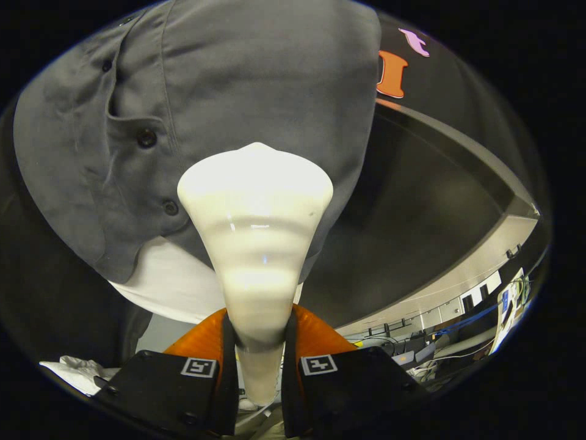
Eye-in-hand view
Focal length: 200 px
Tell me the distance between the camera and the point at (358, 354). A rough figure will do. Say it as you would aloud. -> Seven centimetres.
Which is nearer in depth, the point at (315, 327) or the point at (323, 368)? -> The point at (323, 368).
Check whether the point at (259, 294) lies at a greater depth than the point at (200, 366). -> Yes.
